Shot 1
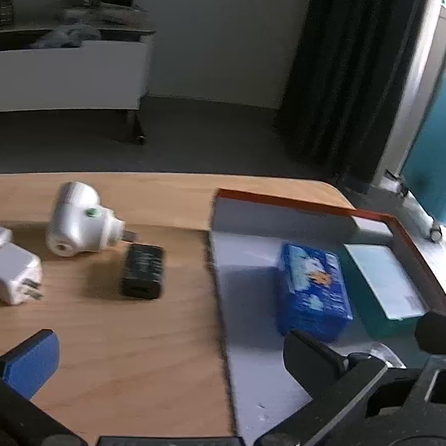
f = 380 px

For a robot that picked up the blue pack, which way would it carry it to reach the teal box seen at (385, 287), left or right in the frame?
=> right
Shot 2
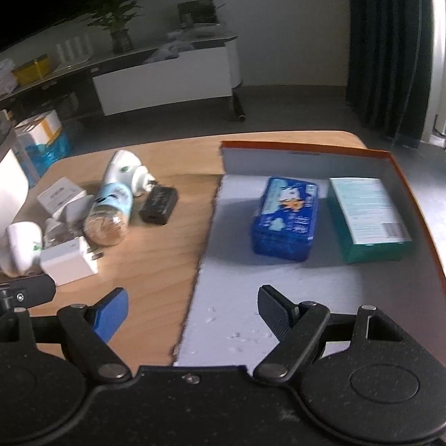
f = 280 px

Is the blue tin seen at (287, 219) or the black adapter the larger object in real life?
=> the blue tin
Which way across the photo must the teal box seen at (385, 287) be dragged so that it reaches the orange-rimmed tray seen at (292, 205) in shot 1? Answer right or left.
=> left
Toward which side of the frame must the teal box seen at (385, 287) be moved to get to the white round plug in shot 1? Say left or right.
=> left
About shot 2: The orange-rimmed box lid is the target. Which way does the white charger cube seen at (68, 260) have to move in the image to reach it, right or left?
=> right
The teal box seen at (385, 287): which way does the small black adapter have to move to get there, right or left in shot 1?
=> right
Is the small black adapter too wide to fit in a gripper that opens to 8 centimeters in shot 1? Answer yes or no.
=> no
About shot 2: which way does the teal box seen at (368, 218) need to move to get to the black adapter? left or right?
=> left
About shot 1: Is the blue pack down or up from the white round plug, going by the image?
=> down
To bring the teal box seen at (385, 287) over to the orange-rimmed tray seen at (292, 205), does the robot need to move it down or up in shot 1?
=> up
